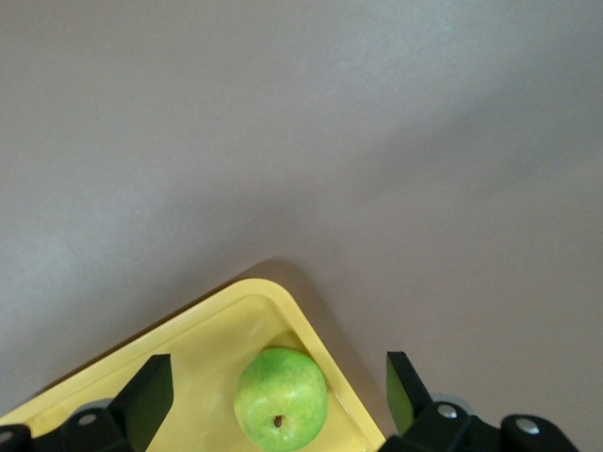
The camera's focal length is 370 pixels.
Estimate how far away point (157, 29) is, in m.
0.286
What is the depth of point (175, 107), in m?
0.302
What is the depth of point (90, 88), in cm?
29.7
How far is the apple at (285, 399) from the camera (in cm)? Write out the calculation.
Physical size ≈ 8.0 cm
Edges: (234, 399), (328, 399)
Apparent size = 328 - 234 = 94 px
Depth = focal length · physical size / apparent size = 370 · 8.0 / 94 = 31.5 cm
